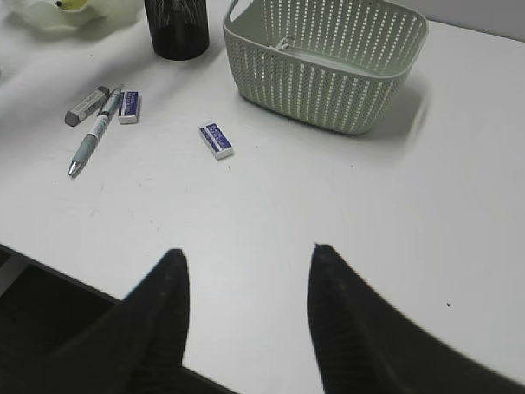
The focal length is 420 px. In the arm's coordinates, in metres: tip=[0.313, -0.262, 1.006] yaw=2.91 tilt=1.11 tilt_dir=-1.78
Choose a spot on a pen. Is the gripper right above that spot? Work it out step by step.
Pen: pixel (93, 143)
Spot straight below the gripper: below the image
Gap right in the image ≈ -0.170 m
Gap up in the image ≈ 0.271 m
Image right, in the arm's axes = (cos(yaw), sin(yaw)) = (cos(2.91), sin(2.91)) = (-0.973, 0.230)
Image up, in the arm's axes = (-sin(yaw), cos(yaw)) = (-0.230, -0.973)
Move = gap right × image right + gap up × image up = -0.170 × (-0.973, 0.230) + 0.271 × (-0.230, -0.973) = (0.103, -0.303) m
Target = tip + move = (0.313, -0.262) + (0.103, -0.303) = (0.416, -0.565) m
Distance to move = √(0.103² + (-0.303)²) = 0.320 m
Lined up (within 0.02 m)? 0.320 ≥ 0.02, so no
